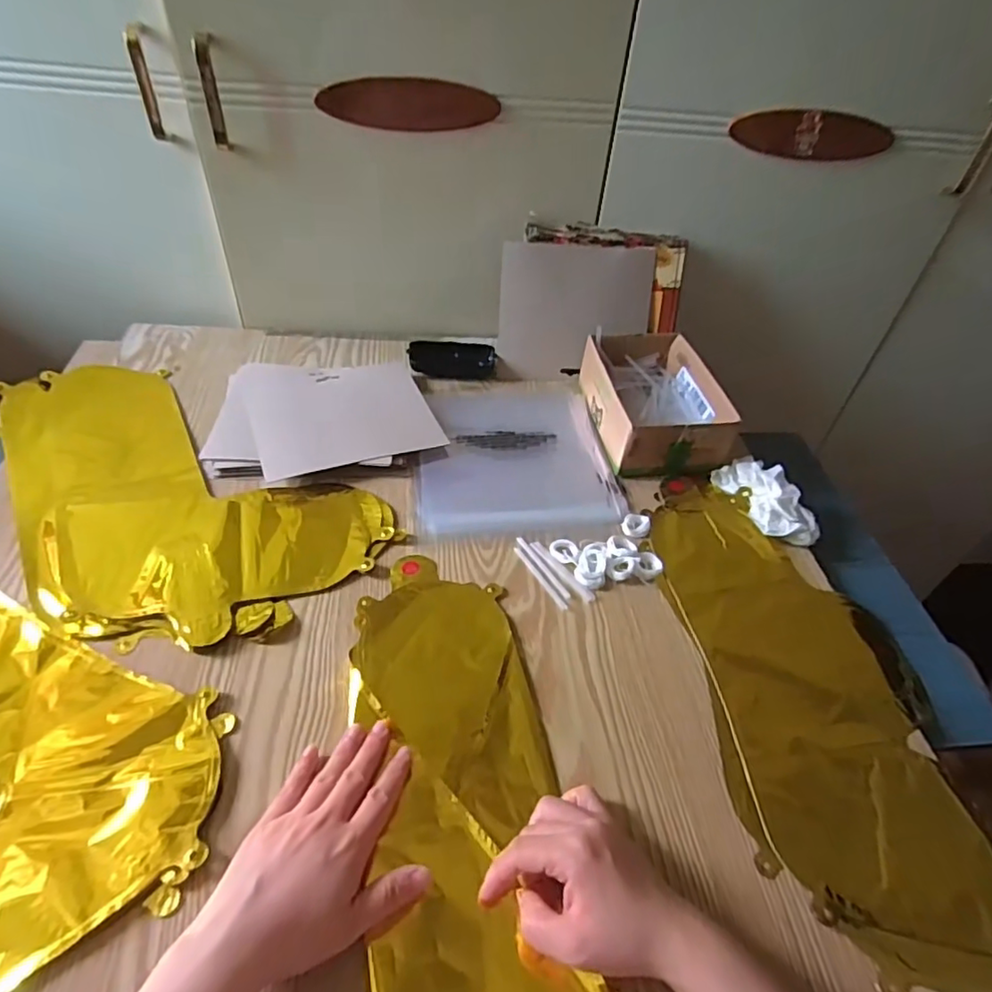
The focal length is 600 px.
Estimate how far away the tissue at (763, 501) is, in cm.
61.0
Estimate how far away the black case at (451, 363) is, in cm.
78.4
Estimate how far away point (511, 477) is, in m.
0.664
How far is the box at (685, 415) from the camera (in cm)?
70.8
